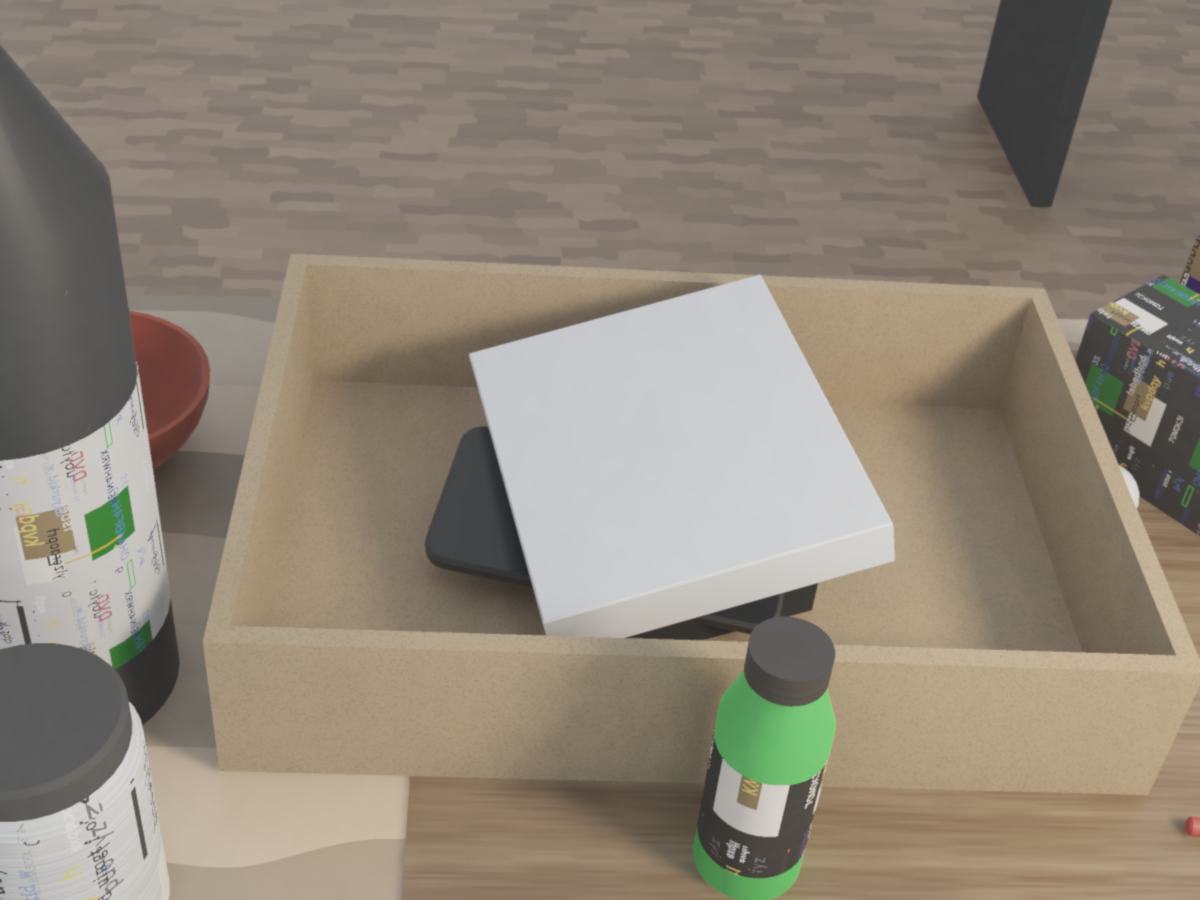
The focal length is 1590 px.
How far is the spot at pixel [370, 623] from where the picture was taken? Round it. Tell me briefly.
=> 27 inches from the camera.
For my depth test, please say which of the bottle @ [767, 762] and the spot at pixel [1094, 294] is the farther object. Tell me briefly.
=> The spot at pixel [1094, 294].
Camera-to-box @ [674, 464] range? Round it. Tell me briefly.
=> Roughly 27 inches.
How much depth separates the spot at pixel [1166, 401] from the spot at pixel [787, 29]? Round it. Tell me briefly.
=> Estimated 87 inches.
